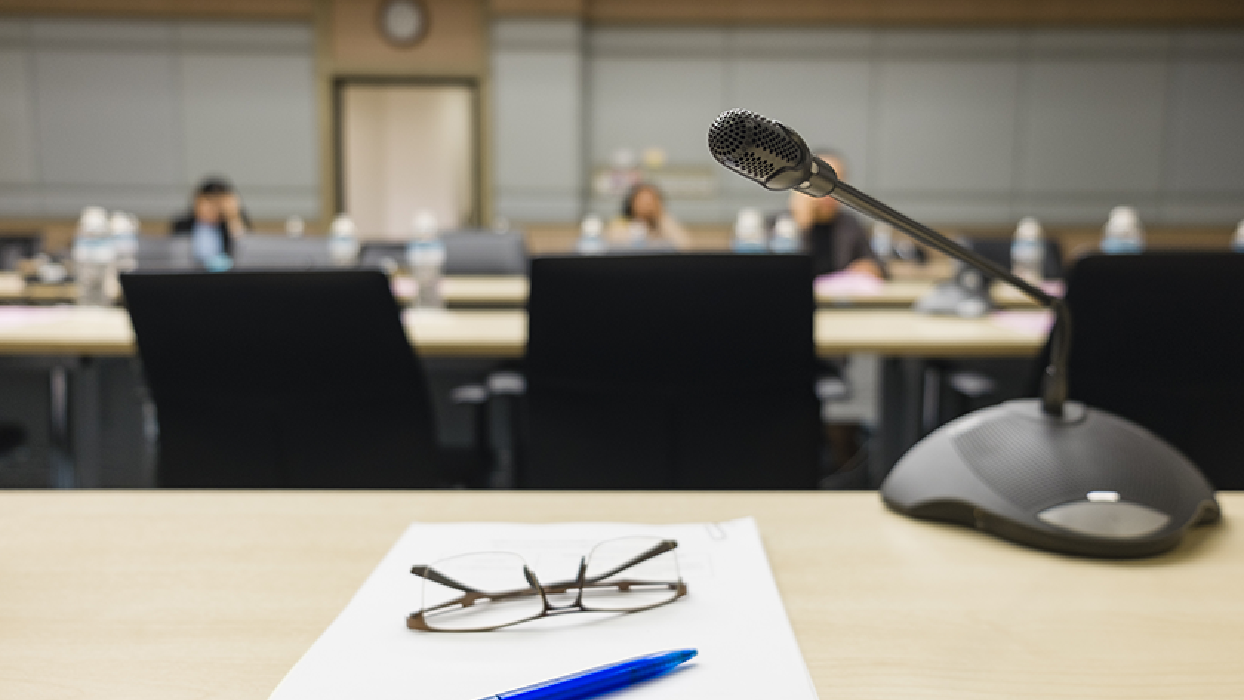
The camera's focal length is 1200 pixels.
what length is the eyeglasses lens located at (480, 592)
(Unit: centimeters) Just the number.

6

real length of the eyeglasses located at (530, 600) in centimeters? Just the number.

13

